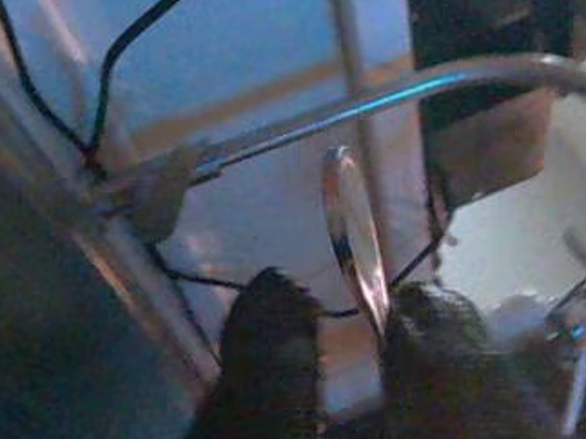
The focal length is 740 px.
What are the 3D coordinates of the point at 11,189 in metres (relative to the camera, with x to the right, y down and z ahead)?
(-0.147, -0.015, 0.384)

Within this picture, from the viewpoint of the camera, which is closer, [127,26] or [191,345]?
[127,26]

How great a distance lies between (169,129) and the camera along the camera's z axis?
50.9 cm

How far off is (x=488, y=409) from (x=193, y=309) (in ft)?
1.967

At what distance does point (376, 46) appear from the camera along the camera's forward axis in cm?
48.3

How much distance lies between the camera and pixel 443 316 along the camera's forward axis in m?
0.085

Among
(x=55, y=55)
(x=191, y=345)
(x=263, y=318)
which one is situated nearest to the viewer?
(x=263, y=318)

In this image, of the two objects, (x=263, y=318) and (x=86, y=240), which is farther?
(x=86, y=240)

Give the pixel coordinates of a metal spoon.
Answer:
(352, 220)

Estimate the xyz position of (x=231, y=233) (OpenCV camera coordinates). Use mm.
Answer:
(-53, 13, 623)

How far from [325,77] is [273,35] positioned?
0.052 m

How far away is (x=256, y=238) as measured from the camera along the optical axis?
63.2cm

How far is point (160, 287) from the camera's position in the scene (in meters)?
0.558

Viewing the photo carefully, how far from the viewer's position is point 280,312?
0.300 feet

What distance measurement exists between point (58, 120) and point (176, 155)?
70 mm

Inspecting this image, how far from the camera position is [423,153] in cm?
57.5

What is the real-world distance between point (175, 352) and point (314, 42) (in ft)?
0.804

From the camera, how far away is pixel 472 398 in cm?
7.0
